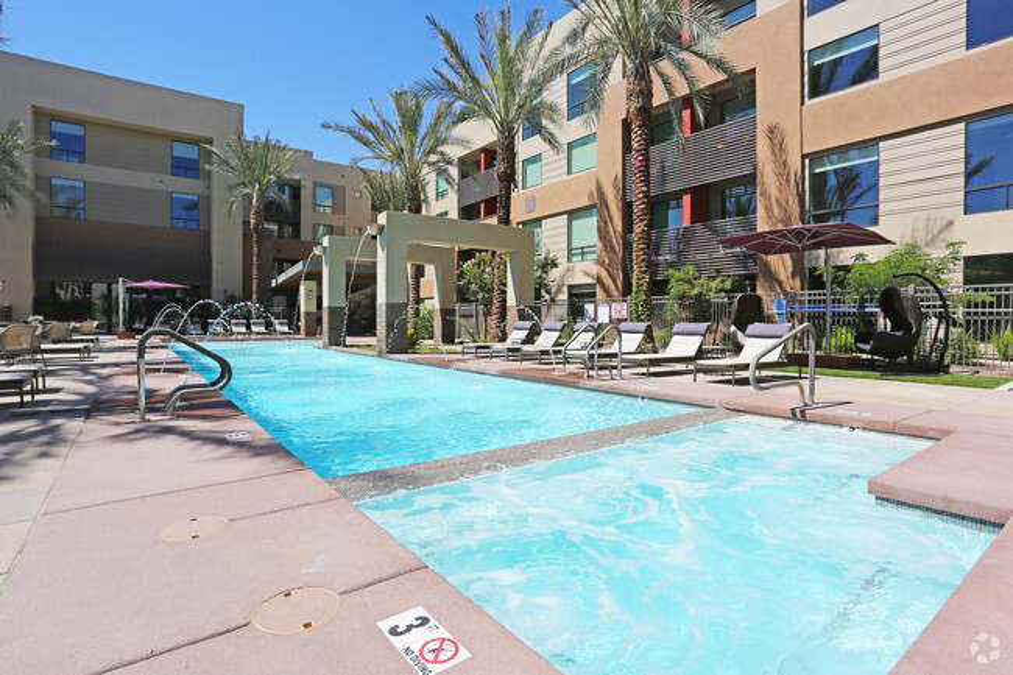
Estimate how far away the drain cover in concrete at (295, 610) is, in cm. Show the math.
Opposite edges: (251, 622), (340, 598)
True size ≈ 36.9 cm
Size in pixels = √((340 - 251)² + (622 - 598)²) = 92 px
Focal length ≈ 520 px
Depth = focal length × true size / size in pixels = 520 × 36.9 / 92 = 208.6 cm
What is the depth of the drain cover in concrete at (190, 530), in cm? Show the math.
Opposite edges: (159, 536), (229, 520)
True size ≈ 39.6 cm
Size in pixels = √((229 - 159)² + (536 - 520)²) = 72 px
Depth = focal length × true size / size in pixels = 520 × 39.6 / 72 = 286.0 cm
